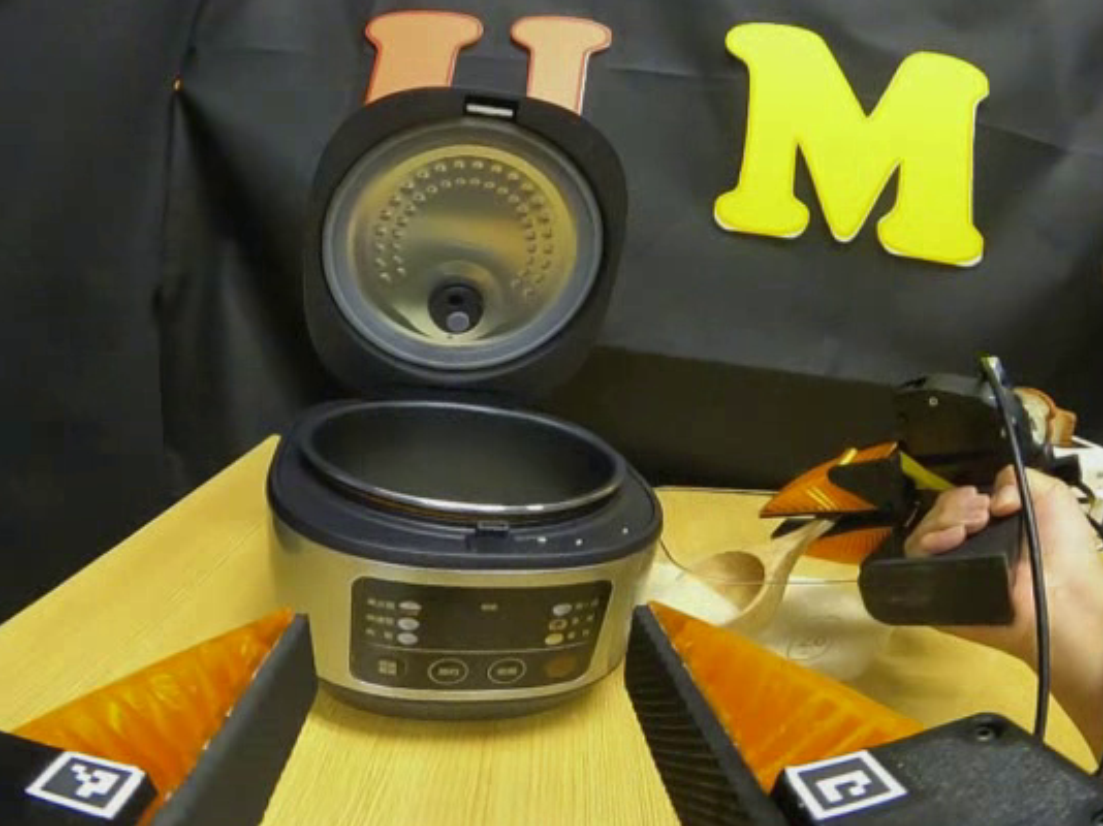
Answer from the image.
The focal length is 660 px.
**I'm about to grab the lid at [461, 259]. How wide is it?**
195 millimeters

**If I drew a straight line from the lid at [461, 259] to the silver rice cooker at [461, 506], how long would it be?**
206 millimeters

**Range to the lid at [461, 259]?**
418 millimeters

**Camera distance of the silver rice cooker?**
267 millimeters

